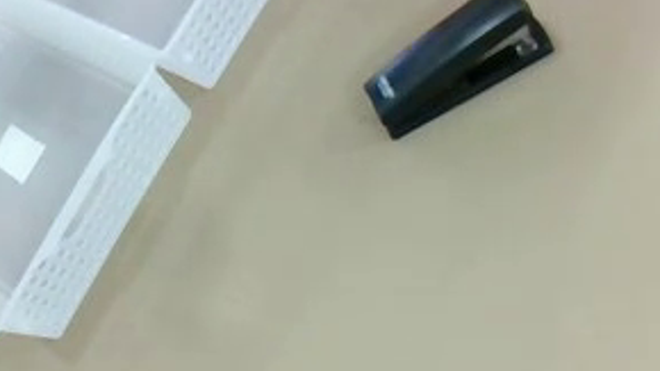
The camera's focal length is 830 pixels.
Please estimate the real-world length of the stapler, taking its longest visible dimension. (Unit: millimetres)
110 millimetres
